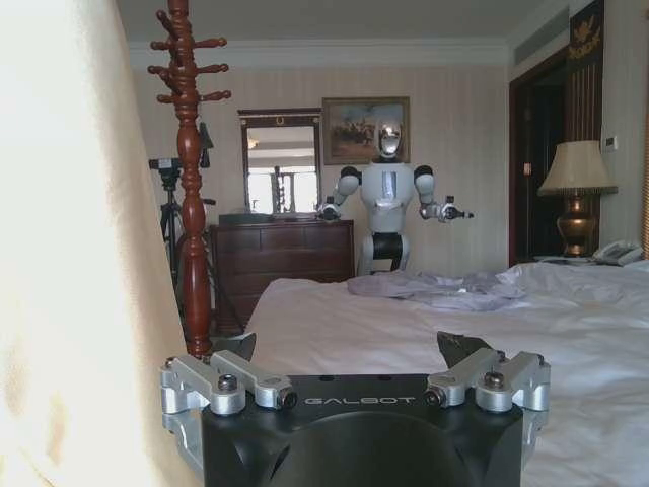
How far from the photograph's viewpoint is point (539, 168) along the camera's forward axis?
3.64m

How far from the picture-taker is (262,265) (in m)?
3.26

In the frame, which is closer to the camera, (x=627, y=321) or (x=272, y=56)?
(x=627, y=321)

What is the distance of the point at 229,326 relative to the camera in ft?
10.63

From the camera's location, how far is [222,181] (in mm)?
3584

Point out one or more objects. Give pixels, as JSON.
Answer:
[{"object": "cream cloth", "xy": [71, 244]}]

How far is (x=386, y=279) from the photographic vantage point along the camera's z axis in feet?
4.82

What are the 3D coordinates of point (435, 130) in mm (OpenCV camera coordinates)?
(1018, -1111, 3732)

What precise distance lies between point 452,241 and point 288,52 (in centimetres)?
232.4

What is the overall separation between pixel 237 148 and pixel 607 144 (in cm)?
281.2

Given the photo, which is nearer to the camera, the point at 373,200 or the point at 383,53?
the point at 373,200

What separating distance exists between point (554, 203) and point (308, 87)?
2.45m

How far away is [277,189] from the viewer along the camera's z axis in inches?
142.45

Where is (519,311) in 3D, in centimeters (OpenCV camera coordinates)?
(58.4, 19.1, 120.4)

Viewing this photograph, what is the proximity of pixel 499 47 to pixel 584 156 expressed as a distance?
183.5 cm

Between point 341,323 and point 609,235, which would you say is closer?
point 341,323

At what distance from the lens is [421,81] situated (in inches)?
145.14

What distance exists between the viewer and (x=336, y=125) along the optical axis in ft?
11.99
